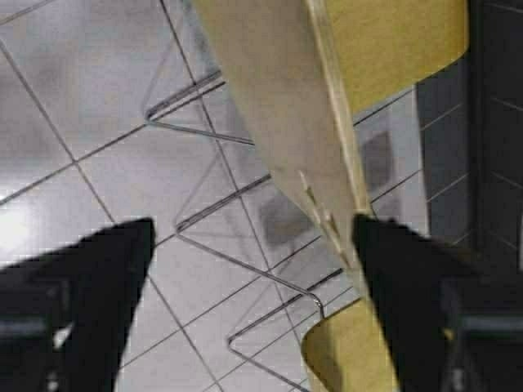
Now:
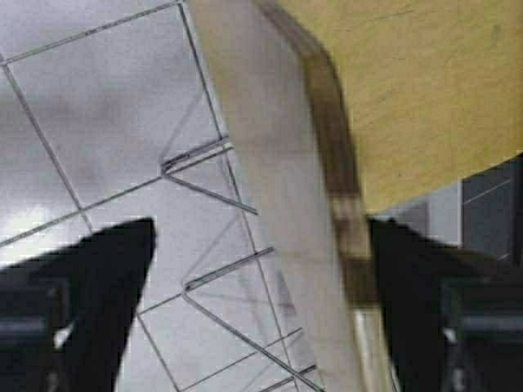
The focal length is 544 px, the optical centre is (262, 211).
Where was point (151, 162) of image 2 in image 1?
[134, 111]
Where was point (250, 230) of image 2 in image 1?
[230, 170]
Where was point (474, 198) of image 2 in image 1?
[430, 122]
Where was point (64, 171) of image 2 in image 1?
[56, 126]
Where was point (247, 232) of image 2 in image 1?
[228, 172]
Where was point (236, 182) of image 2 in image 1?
[212, 124]
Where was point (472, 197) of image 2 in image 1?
[428, 121]
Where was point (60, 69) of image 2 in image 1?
[42, 29]
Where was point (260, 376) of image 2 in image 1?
[254, 307]
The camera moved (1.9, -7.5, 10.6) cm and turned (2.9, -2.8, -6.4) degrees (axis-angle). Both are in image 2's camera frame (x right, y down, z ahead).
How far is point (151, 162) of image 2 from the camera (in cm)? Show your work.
Match in image 1: (134, 111)
Lens distortion: small
With the camera's turn undone = (134, 111) rotated by (-2.9, 2.8, 6.4) degrees = (173, 128)
Disparity in y = 128 - 162 = -34 px
Pixels from centre = 128 - 211 = -83 px
Depth = (focal length · move down - pixels from centre · move ahead) / disparity = (544 · (-7.5) - (-83) · 10.6) / (-34) = (-4080 - (-879.8)) / (-34) = -3200.2 / (-34) = 94.1 cm
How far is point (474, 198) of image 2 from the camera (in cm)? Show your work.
Match in image 1: (430, 122)
Lens distortion: small
With the camera's turn undone = (430, 122) rotated by (-2.9, 2.8, 6.4) degrees = (466, 170)
Disparity in y = 170 - 198 = -28 px
Pixels from centre = 170 - 211 = -41 px
Depth = (focal length · move down - pixels from centre · move ahead) / disparity = (544 · (-7.5) - (-41) · 10.6) / (-28) = (-4080 - (-434.6)) / (-28) = -3645.4 / (-28) = 130.2 cm
